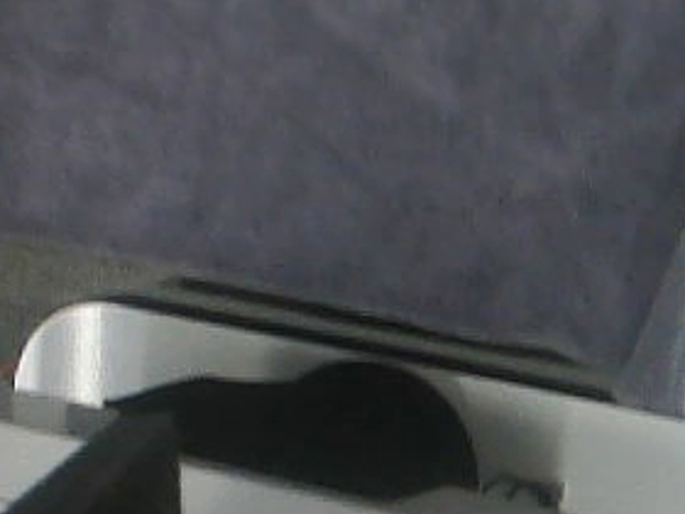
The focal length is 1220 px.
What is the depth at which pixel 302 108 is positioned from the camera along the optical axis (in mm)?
304

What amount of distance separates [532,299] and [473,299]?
1.5 cm

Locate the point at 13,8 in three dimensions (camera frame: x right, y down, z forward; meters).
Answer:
(-0.085, -0.065, 0.328)

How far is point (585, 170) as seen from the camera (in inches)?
10.99

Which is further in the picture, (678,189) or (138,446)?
(678,189)

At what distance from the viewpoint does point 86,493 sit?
102mm

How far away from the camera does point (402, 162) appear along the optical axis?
0.297 metres

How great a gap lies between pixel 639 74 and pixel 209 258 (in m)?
0.121

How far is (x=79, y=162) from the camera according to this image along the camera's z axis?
33.0 cm

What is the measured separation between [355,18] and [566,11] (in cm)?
5.2

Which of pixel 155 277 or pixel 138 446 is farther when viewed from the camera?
pixel 155 277

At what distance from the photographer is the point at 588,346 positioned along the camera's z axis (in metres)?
0.287

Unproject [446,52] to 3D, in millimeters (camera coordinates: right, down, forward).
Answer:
(24, -48, 287)

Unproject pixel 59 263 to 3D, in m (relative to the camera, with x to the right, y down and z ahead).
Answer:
(-0.075, 0.001, 0.343)

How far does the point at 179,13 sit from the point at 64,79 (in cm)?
3.8

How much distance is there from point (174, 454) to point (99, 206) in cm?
21.9

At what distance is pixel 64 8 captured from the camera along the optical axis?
32.2cm

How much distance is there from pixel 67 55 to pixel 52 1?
0.014 m

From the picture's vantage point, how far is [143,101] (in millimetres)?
320

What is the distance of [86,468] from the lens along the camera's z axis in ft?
0.350
